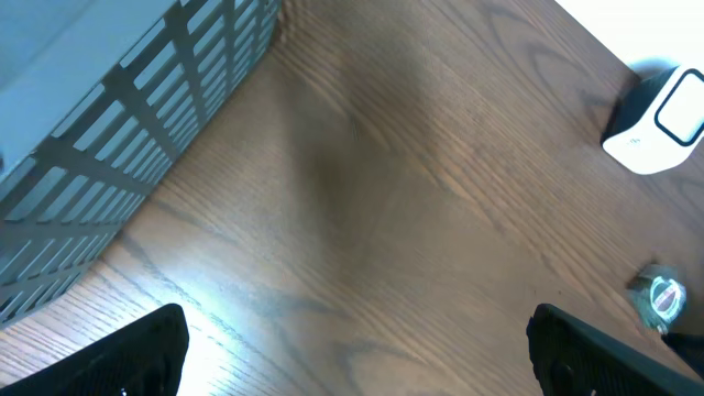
Q1. The grey slatted basket at pixel (74, 190), relative to the gripper: left side or right side?
A1. left

Q2. Would the grey slatted basket at pixel (74, 190) remain out ahead of the end effector after it moves 200 mm forward?
A2. no

